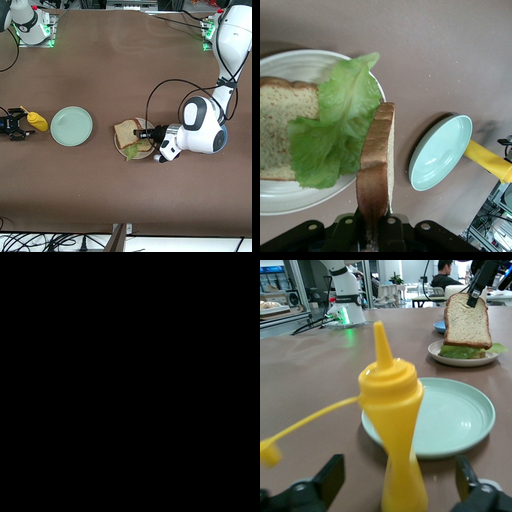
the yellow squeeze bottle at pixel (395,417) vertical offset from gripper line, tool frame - 0.050 m up
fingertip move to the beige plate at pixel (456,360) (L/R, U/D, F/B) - 0.112 m to the right, 0.085 m up, 0.337 m forward
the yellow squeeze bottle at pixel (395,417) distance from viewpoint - 0.107 m
